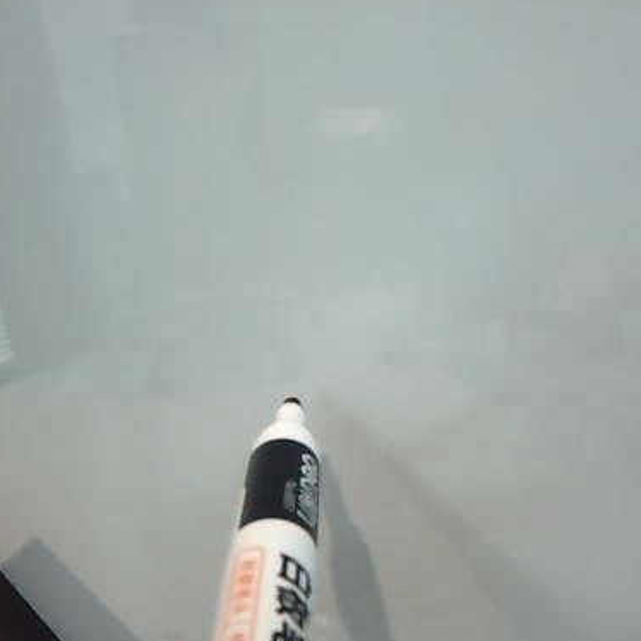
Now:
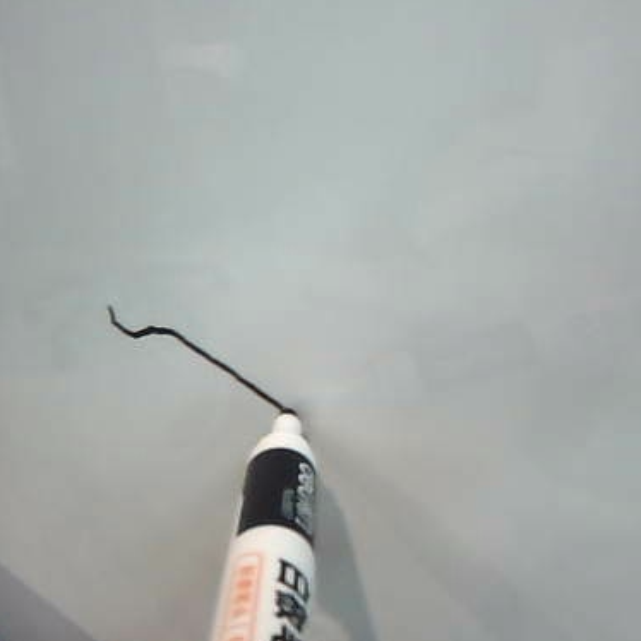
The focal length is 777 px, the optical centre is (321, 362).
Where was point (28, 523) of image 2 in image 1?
[172, 603]
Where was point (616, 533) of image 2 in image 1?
out of view
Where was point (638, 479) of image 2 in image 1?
out of view
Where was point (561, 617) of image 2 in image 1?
out of view
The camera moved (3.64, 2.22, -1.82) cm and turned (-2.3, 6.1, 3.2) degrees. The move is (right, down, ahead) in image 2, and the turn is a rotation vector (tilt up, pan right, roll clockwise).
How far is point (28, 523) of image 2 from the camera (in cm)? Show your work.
Same point in image 1: (172, 603)
Lens distortion: small
With the camera's turn undone = (172, 603) rotated by (2.3, -6.1, -3.2) degrees = (100, 585)
Shift in x = 100 - 28 = 72 px
Pixels from centre = 100 - 321 = -221 px
Depth = (focal length × move right - pixels from centre × move ahead) / shift = (777 × 3.64 - (-221) × (-1.82)) / 72 = (2828.28 - 402.22) / 72 = 2426.06 / 72 = 33.7 cm
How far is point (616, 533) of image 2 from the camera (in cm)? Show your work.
Same point in image 1: out of view, so can't triangulate
Depth by eye ≈ 13.9 cm
